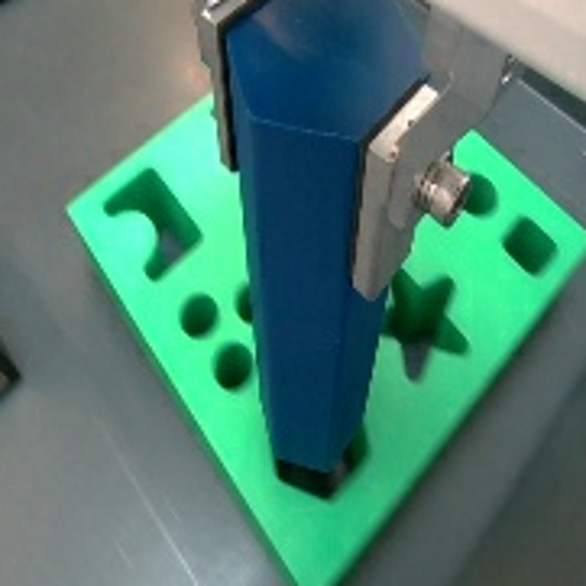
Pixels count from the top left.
Query: From this vantage point, how far off is pixel (503, 299)? Round it. Tell me briefly.
Result: 0.29 meters, roughly.
Query: From this vantage point, how far off is pixel (484, 467)? Round it. Tell me briefly.
Result: 0.30 meters, roughly.
Query: From this vantage point, how far off is pixel (92, 477)? Round it. Tell me briefly.
Result: 0.30 meters, roughly.
Query: From this vantage point, how far off is pixel (542, 364)? Round it. Tell me briefly.
Result: 0.33 meters, roughly.
Query: From this vantage point, how far off is pixel (221, 59)? Round it. Tell me briefly.
Result: 0.14 meters, roughly.
Query: From this vantage point, how far off is pixel (205, 474)? Round it. Tell me briefly.
Result: 0.30 meters, roughly.
Query: Let me check the distance from pixel (484, 467) to pixel (503, 299). Round it. Tell me briefly.
Result: I get 0.08 meters.
Query: Let me know the depth of pixel (53, 192). Round it. Tell me briefly.
Result: Roughly 0.39 meters from the viewpoint.
